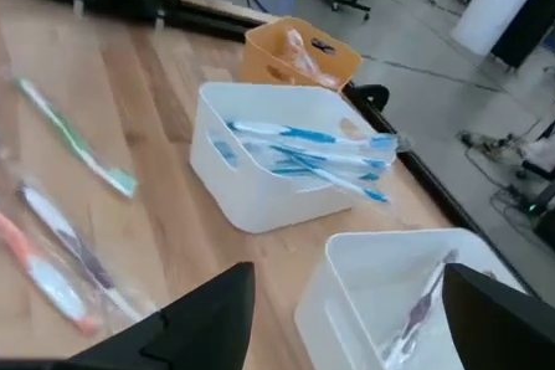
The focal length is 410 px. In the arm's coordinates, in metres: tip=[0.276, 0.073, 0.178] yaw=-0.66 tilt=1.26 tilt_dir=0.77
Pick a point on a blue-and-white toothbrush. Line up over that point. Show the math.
Blue-and-white toothbrush: pixel (384, 140)
Spot straight below the gripper: below the image
Error right in the image ~ 0.110 m
Error up in the image ~ 0.299 m
Image right, in the arm's axes = (cos(yaw), sin(yaw)) = (cos(-0.66), sin(-0.66)) = (0.790, -0.613)
Image up, in the arm's axes = (-sin(yaw), cos(yaw)) = (0.613, 0.790)
Move = error right * image right + error up * image up = 0.110 * (0.790, -0.613) + 0.299 * (0.613, 0.790) = (0.270, 0.169) m
Goal = tip + move = (0.276, 0.073) + (0.270, 0.169) = (0.546, 0.242) m
Length of the move = sqrt(0.270**2 + 0.169**2) = 0.319 m
Lined up before the move (within 0.02 m)? 0.319 >= 0.02, so no
